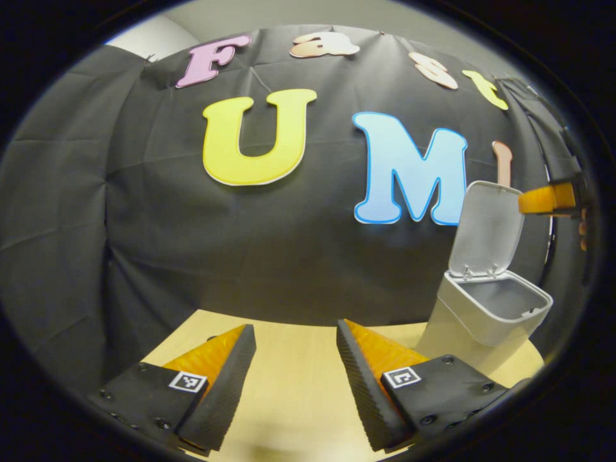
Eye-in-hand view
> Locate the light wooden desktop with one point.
(292,359)
